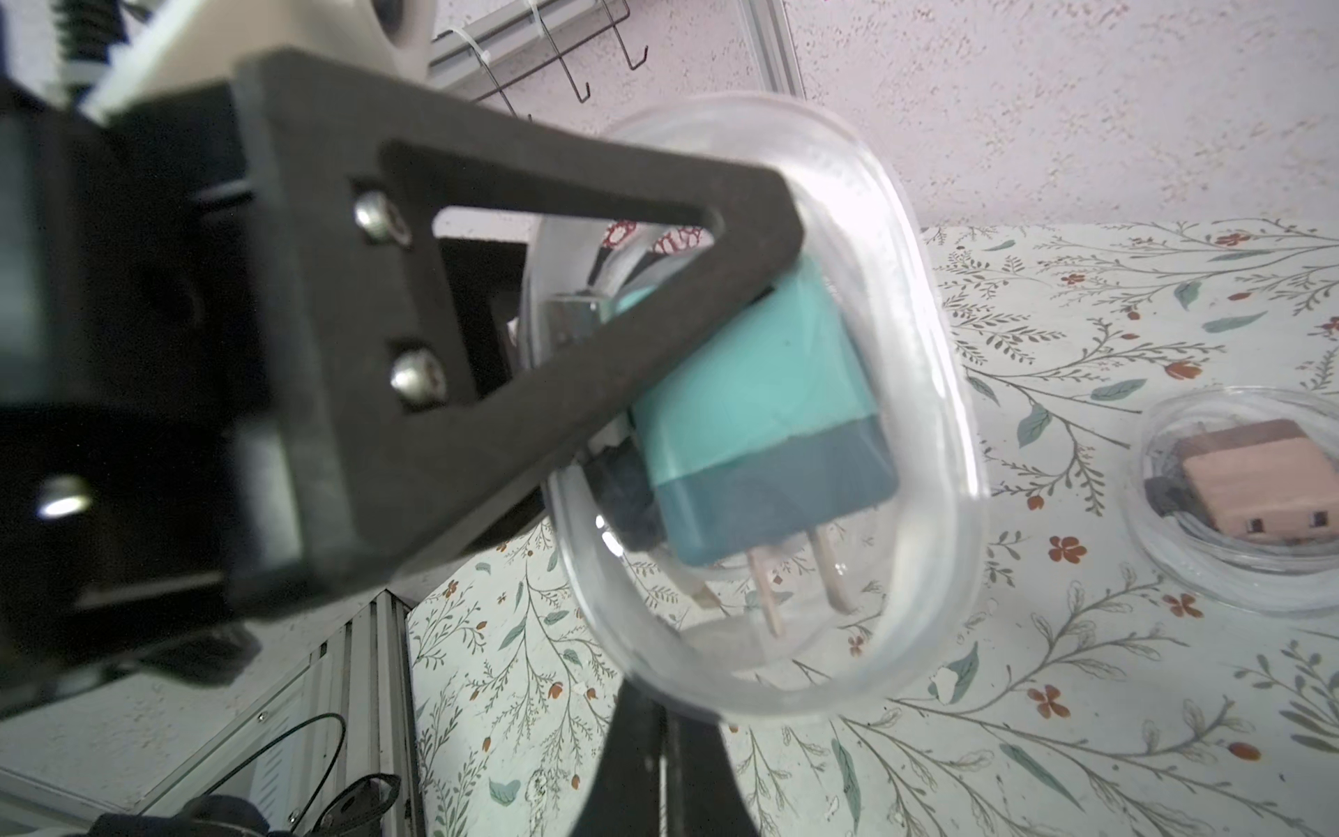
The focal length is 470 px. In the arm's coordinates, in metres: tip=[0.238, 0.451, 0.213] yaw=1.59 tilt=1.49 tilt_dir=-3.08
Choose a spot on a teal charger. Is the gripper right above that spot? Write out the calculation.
Teal charger: pixel (760, 434)
Spot straight below the gripper: (666, 677)
Gap right in the picture ≈ 0.037 m
Gap up in the picture ≈ 0.004 m
Picture right, in the arm's axes = (cos(yaw), sin(yaw)) = (cos(1.59), sin(1.59)) = (-0.019, 1.000)
Picture up, in the arm's axes = (-sin(yaw), cos(yaw)) = (-1.000, -0.019)
Move = gap right · picture right + gap up · picture up = 0.037 · (-0.019, 1.000) + 0.004 · (-1.000, -0.019) = (-0.005, 0.037) m
Target = tip + move = (0.238, 0.451) + (-0.005, 0.037) = (0.233, 0.488) m
Length of the move = √((-0.005)² + 0.037²) = 0.037 m
Lined up (within 0.02 m)? 0.037 ≥ 0.02, so no
